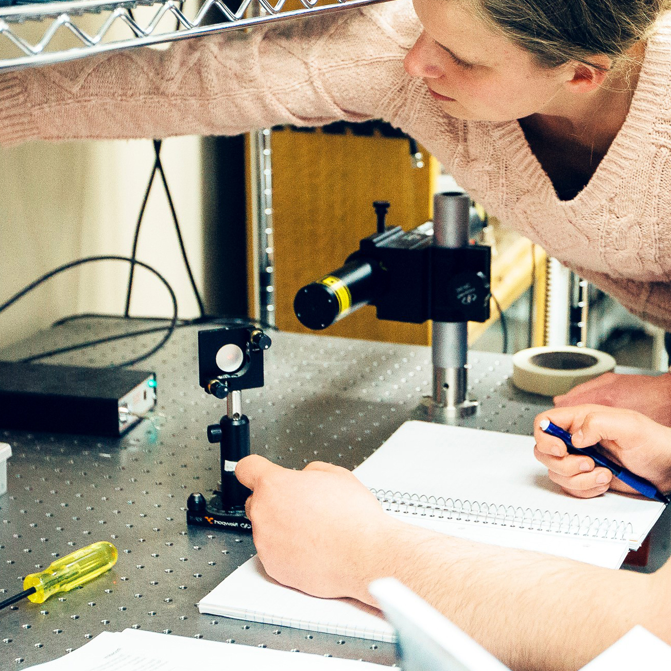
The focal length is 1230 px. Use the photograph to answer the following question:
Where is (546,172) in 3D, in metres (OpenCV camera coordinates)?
(0.25, -0.20, 1.49)

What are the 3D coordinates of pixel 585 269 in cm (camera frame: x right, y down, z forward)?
(32, -8, 158)

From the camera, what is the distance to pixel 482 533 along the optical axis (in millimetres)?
1167

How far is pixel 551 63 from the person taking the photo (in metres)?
1.28

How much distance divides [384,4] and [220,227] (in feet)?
3.36

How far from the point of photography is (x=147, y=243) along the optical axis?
7.27ft

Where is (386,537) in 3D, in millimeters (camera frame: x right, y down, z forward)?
(44, 173, 1047)

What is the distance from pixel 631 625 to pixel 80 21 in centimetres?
136

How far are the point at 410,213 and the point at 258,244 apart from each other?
29cm

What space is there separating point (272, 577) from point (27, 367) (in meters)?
0.62

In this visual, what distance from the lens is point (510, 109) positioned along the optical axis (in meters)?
1.33

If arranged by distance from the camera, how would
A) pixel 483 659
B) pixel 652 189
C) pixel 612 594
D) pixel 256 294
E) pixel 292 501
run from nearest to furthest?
pixel 483 659, pixel 612 594, pixel 292 501, pixel 652 189, pixel 256 294

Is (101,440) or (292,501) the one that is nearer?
(292,501)

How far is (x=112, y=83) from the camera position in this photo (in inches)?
56.2

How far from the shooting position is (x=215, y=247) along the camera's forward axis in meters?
2.45

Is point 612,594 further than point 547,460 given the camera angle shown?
No

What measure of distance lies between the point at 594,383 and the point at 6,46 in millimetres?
906

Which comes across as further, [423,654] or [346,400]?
[346,400]

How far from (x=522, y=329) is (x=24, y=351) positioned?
158 centimetres

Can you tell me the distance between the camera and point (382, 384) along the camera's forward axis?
66.6 inches

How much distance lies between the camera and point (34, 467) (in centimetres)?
140

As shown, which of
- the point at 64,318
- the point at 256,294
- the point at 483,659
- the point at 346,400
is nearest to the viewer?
the point at 483,659

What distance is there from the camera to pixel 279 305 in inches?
96.0
